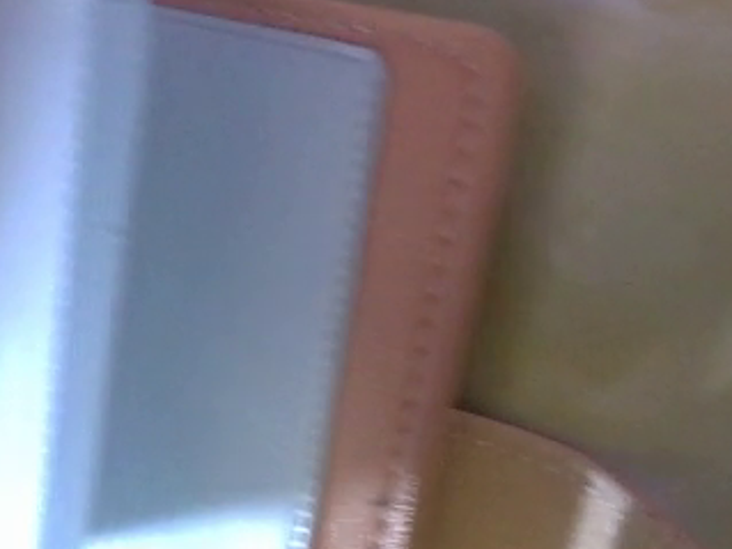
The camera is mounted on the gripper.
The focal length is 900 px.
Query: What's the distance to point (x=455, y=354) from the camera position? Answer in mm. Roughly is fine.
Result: The depth is 101 millimetres.
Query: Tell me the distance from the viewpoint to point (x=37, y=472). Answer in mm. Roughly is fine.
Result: Approximately 128 millimetres.
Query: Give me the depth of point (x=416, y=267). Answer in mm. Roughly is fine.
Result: It's about 98 millimetres away.
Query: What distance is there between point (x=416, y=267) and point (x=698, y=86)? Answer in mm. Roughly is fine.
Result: About 34 millimetres, straight-line.
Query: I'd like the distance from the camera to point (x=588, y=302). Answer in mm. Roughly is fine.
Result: I'd estimate 94 millimetres.
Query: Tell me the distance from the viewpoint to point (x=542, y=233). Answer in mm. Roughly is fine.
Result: It's 96 millimetres away.
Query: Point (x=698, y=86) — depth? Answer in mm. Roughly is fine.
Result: Looks like 86 millimetres.
